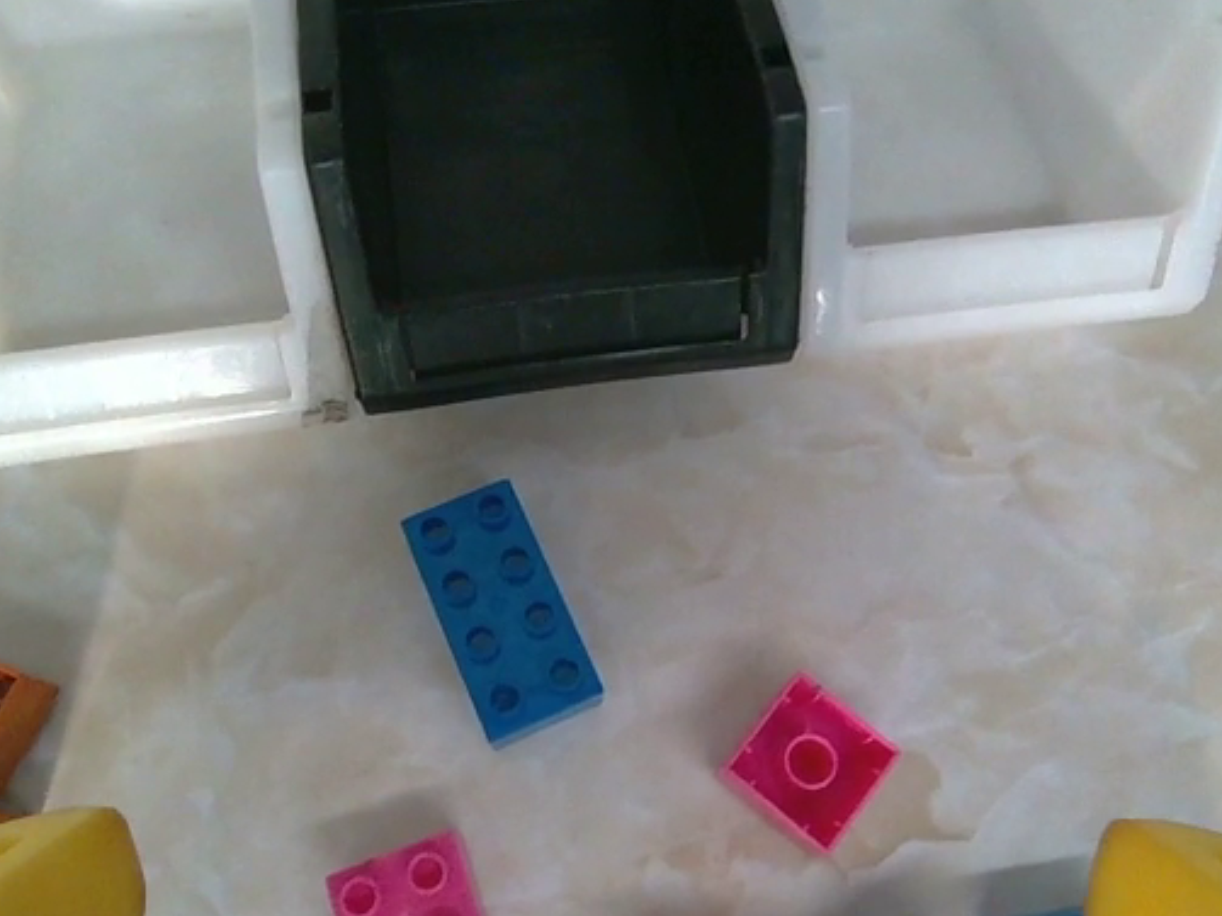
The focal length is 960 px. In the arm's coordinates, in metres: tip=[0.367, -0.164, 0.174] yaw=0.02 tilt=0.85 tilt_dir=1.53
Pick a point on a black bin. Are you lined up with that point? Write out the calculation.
Black bin: at (538, 326)
Where the gripper would land, going straight down: (567, 889)
Gap right in the picture ≈ -0.012 m
Gap up in the picture ≈ 0.139 m
Picture right, in the arm's axes = (cos(yaw), sin(yaw)) = (cos(0.02), sin(0.02)) = (1.000, 0.020)
Picture up, in the arm's axes = (-sin(yaw), cos(yaw)) = (-0.020, 1.000)
Move = gap right · picture right + gap up · picture up = -0.012 · (1.000, 0.020) + 0.139 · (-0.020, 1.000) = (-0.015, 0.139) m
Goal = tip + move = (0.367, -0.164) + (-0.015, 0.139) = (0.352, -0.025) m
Distance to move = √((-0.015)² + 0.139²) = 0.140 m
Lined up (within 0.02 m)? 0.140 ≥ 0.02, so no
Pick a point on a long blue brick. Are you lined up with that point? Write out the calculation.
Long blue brick: at (501, 611)
Where the gripper would land, going straight down: (567, 889)
Gap right in the picture ≈ -0.019 m
Gap up in the picture ≈ 0.067 m
Picture right, in the arm's axes = (cos(yaw), sin(yaw)) = (cos(0.02), sin(0.02)) = (1.000, 0.020)
Picture up, in the arm's axes = (-sin(yaw), cos(yaw)) = (-0.020, 1.000)
Move = gap right · picture right + gap up · picture up = -0.019 · (1.000, 0.020) + 0.067 · (-0.020, 1.000) = (-0.020, 0.067) m
Goal = tip + move = (0.367, -0.164) + (-0.020, 0.067) = (0.347, -0.097) m
Distance to move = √((-0.020)² + 0.067²) = 0.070 m
Lined up (within 0.02 m)? 0.070 ≥ 0.02, so no
